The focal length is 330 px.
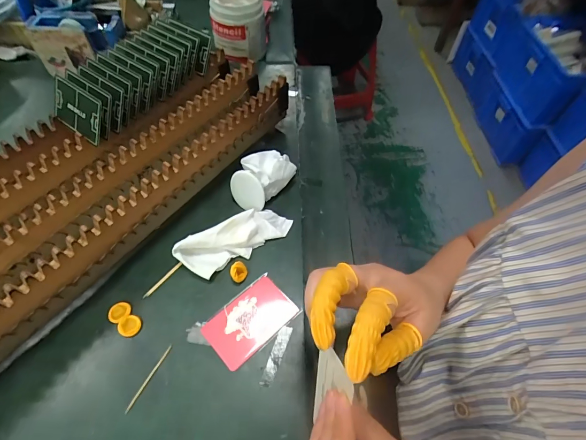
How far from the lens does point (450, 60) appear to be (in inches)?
78.03

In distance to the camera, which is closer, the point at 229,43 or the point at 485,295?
the point at 485,295

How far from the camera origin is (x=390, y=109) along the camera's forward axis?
1.71m

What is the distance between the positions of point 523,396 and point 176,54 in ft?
1.57

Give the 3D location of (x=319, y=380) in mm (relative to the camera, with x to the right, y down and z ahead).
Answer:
(20, 121, 248)

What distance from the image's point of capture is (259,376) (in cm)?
30.6

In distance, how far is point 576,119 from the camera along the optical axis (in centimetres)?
121.1

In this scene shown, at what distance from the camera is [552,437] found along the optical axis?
8.39 inches

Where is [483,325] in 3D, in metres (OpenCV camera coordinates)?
(0.154, 0.085, 0.264)

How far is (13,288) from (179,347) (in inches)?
5.69

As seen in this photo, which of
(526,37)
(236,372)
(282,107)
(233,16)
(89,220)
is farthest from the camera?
(526,37)

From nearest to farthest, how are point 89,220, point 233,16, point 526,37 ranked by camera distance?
point 89,220, point 233,16, point 526,37

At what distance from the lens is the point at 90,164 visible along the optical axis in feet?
1.26

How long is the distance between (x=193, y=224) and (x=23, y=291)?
175mm

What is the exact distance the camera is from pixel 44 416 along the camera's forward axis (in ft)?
0.94

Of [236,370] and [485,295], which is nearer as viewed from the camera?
[485,295]

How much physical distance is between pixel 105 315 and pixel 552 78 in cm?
169.4

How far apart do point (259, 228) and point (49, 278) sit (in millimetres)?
201

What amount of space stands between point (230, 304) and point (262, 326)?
0.133 feet

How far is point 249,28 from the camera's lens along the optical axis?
56.5cm

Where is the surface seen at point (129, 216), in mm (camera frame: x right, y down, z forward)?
(-164, -3, 328)

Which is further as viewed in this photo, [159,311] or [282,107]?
[282,107]

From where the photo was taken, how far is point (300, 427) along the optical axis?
284mm
